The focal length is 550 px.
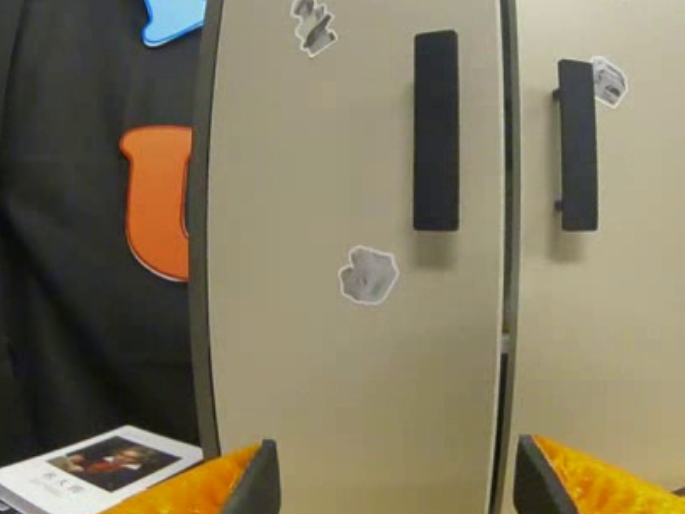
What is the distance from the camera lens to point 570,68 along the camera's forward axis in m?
0.317

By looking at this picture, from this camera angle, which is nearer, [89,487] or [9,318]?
[89,487]

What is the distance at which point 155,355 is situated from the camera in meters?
0.887

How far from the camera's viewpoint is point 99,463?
60.7 centimetres

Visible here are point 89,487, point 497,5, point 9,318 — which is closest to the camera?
point 497,5

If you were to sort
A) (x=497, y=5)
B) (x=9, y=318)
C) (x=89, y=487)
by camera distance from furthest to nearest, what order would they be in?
1. (x=9, y=318)
2. (x=89, y=487)
3. (x=497, y=5)

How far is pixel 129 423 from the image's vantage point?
914mm

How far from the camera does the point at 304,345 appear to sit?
0.402m

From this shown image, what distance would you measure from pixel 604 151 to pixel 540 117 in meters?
0.062

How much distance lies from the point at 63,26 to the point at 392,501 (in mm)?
1014

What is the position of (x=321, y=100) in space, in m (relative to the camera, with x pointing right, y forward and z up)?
(-0.017, 0.380, 0.128)

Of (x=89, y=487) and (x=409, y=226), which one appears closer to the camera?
(x=409, y=226)

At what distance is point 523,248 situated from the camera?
0.348m

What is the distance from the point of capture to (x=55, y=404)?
0.905 meters

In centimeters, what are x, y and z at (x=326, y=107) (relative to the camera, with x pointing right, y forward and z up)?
(-1.3, 37.9, 12.2)

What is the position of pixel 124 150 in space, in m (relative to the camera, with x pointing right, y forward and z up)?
(-0.382, 0.870, 0.199)

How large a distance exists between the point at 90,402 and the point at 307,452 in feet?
2.251

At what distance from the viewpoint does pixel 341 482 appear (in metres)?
0.398

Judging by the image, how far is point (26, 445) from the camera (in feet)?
2.819

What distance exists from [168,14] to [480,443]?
3.082 feet

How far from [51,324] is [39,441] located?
0.279 metres

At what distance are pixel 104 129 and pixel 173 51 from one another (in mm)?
199
